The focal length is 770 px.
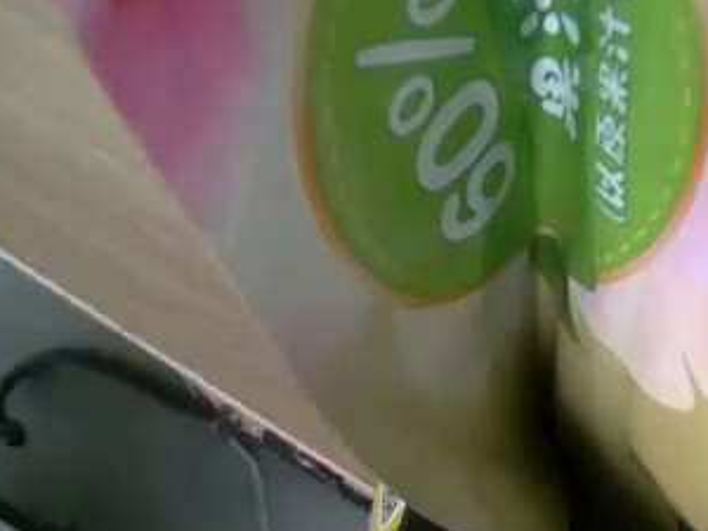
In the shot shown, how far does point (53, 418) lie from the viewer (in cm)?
106.1

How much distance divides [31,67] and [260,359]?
0.625ft

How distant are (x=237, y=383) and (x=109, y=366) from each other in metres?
0.767

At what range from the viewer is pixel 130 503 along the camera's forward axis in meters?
1.025

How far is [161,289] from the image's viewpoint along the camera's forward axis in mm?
387

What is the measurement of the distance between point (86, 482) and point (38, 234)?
72.5 centimetres

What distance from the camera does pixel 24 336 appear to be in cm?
109.9

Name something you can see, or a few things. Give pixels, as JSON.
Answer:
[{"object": "snack pouch", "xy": [671, 187]}]

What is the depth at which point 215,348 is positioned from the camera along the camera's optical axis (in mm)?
379

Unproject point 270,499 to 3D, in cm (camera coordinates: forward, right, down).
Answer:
(103.5, -10.6, 30.8)

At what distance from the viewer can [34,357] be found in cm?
108.8

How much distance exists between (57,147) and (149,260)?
2.93 inches

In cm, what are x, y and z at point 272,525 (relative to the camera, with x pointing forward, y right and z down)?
(102.3, -10.3, 33.9)

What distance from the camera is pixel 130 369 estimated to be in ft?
3.568

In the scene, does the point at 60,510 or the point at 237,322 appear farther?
the point at 60,510

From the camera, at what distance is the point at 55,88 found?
1.389ft
